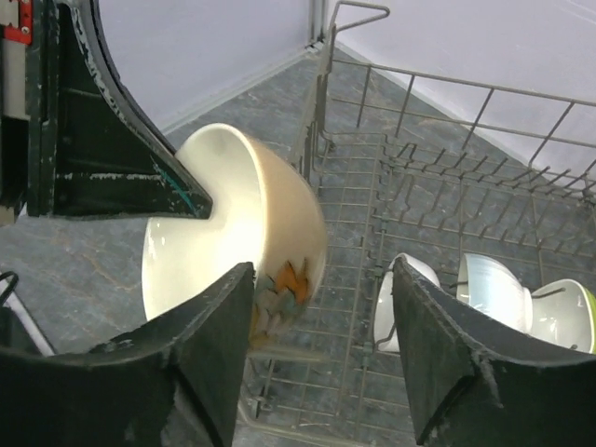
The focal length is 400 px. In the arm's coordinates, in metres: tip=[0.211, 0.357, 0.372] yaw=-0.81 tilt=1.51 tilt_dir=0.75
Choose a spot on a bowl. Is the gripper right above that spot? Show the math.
Bowl: at (569, 321)
Spot straight below the gripper: (308, 429)
Error right in the image ≈ 0.267 m
Error up in the image ≈ 0.085 m
Image right, in the arm's axes = (cos(yaw), sin(yaw)) = (cos(-0.81), sin(-0.81)) = (0.689, -0.724)
Image up, in the arm's axes = (-sin(yaw), cos(yaw)) = (0.724, 0.689)
Move = error right · image right + error up · image up = 0.267 · (0.689, -0.724) + 0.085 · (0.724, 0.689) = (0.246, -0.135) m
Target = tip + move = (0.211, 0.357) + (0.246, -0.135) = (0.457, 0.222) m
Distance to move = √(0.246² + (-0.135)²) = 0.281 m
Lined up (within 0.02 m)? 0.281 ≥ 0.02, so no
